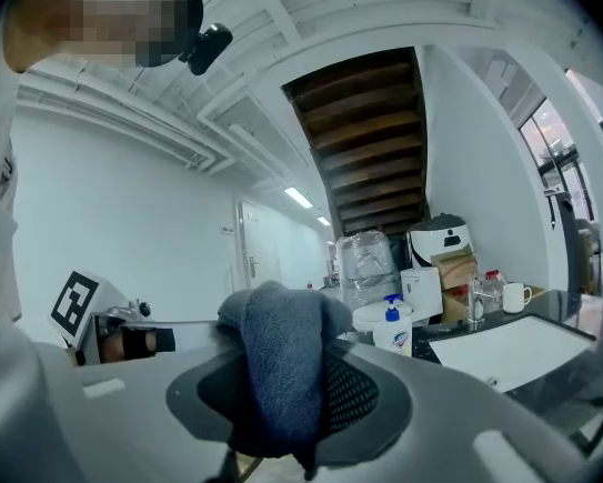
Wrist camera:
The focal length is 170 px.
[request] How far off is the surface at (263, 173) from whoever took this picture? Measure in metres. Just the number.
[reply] 2.61
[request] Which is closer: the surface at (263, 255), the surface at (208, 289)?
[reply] surface at (208, 289)
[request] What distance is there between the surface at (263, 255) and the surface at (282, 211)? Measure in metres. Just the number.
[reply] 1.36
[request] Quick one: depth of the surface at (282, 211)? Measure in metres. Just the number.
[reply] 3.74
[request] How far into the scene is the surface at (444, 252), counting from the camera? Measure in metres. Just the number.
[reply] 1.17
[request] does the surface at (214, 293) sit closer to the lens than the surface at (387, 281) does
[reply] nope
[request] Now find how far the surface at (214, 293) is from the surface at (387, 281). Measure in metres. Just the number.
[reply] 1.83
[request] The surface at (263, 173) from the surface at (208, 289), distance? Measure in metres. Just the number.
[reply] 1.94
